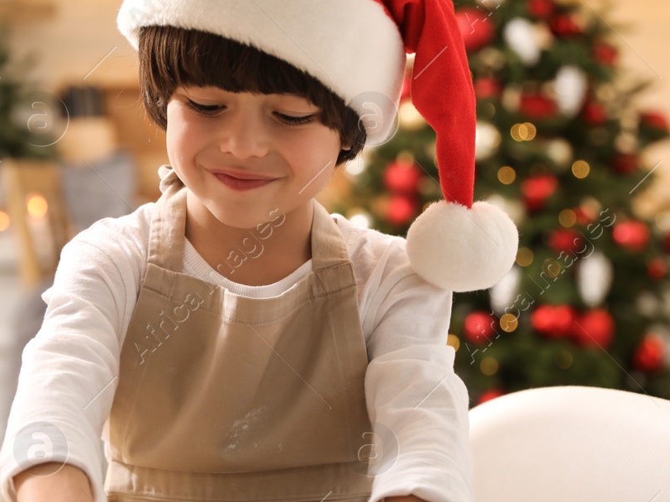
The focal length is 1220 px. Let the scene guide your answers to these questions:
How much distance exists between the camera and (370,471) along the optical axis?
1.03 metres

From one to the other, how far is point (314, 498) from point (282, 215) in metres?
0.24

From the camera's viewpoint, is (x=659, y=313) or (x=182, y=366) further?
(x=659, y=313)

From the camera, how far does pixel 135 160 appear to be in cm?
319

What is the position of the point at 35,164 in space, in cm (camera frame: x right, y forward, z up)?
(-73, 294, 21)

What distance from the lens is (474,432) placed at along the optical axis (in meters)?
1.06

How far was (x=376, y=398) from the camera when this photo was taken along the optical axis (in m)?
0.94

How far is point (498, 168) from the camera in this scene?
2509 millimetres

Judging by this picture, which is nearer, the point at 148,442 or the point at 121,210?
the point at 148,442

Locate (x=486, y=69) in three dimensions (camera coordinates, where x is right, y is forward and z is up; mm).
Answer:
(305, 2538, 369)

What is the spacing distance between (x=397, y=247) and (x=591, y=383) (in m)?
1.47

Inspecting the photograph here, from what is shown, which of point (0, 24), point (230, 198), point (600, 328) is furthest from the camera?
point (0, 24)

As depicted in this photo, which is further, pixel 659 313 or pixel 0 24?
pixel 0 24

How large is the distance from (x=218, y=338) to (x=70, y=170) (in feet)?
6.34

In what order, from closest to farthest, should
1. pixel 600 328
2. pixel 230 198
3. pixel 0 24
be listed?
1. pixel 230 198
2. pixel 600 328
3. pixel 0 24

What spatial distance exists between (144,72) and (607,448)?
1.59ft

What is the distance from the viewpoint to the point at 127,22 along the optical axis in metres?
1.03

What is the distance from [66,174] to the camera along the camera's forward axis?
2.82 meters

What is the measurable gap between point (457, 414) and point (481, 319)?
5.07 ft

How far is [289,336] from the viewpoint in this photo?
3.26 feet

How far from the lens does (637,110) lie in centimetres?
269

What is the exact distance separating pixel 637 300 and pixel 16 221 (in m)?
1.37

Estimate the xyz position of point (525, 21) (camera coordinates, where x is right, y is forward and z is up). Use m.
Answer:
(0.38, 2.51, 0.46)
